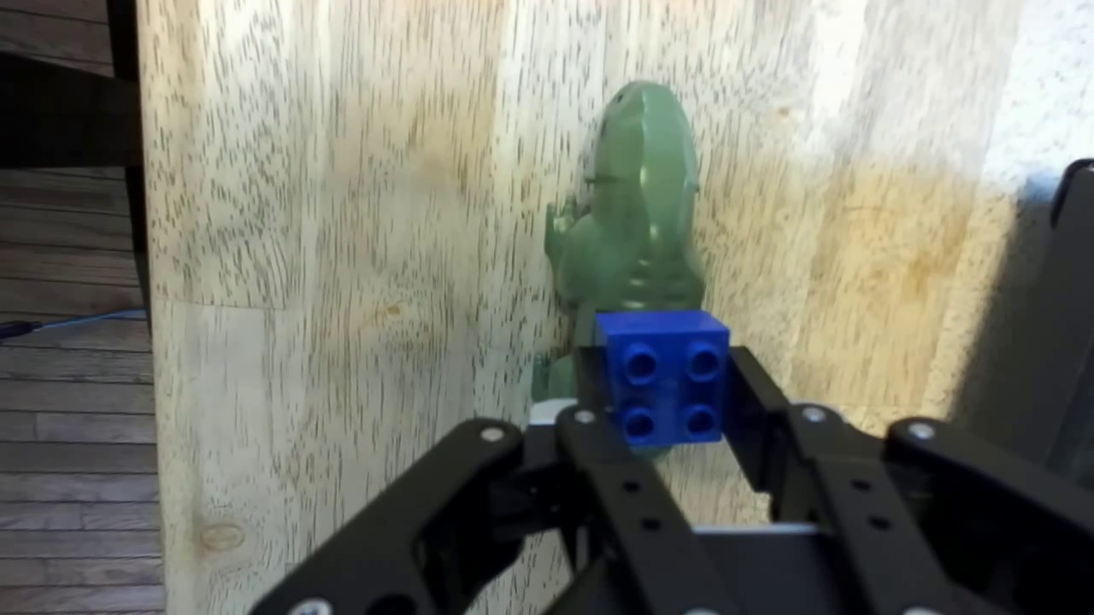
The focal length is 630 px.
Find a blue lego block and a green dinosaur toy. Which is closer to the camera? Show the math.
Blue lego block: at (667, 347), depth ≈ 15.7 cm
Green dinosaur toy: at (620, 250), depth ≈ 18.0 cm
Compare the depths: 15.7 < 18.0
Closer to the camera: blue lego block
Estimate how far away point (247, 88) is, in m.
0.196
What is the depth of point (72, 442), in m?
1.110
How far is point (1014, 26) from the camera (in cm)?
23.5
